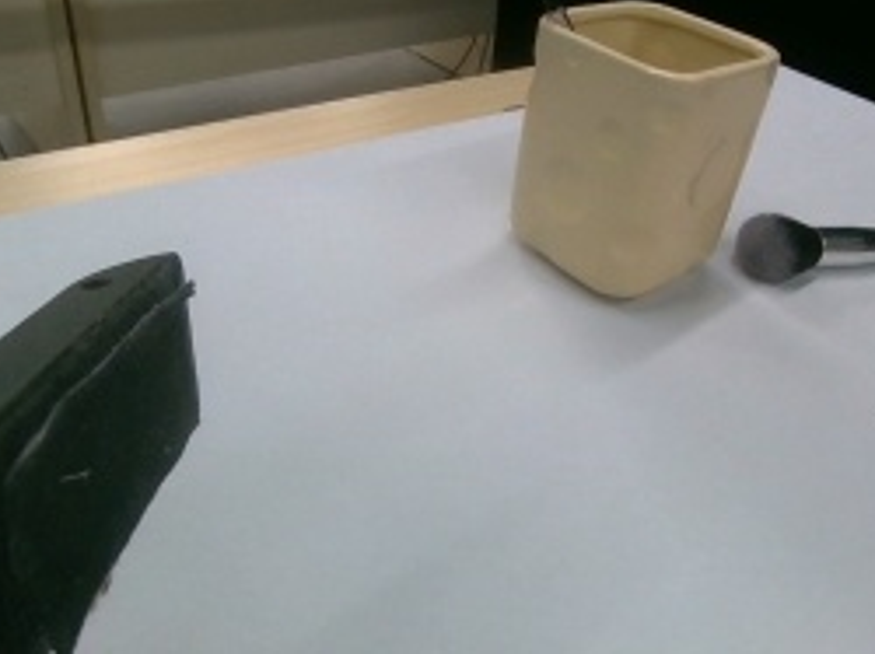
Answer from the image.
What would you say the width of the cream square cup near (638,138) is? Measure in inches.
3.8 inches
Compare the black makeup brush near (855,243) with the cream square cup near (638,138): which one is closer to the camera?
the cream square cup
